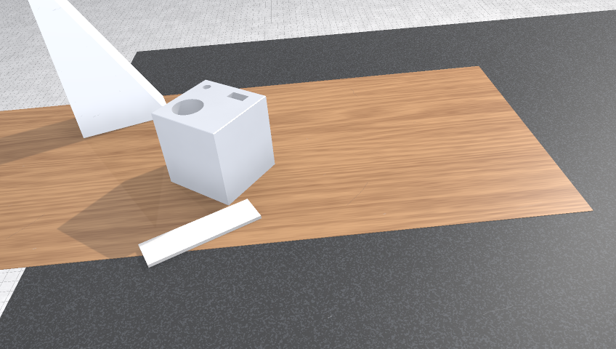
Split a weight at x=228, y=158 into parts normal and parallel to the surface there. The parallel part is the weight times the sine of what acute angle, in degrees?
~90°
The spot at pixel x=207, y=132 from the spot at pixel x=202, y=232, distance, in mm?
~85 mm
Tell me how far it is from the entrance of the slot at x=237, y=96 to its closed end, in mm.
~6 mm
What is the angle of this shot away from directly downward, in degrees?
~53°
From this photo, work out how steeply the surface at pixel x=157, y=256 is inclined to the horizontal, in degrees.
~1°
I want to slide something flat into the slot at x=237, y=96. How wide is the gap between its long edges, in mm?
~10 mm
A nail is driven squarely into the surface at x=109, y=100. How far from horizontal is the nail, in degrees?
~0°
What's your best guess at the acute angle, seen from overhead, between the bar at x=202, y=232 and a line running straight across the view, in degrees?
~31°
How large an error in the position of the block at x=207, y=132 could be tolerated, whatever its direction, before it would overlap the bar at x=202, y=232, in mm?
~5 mm
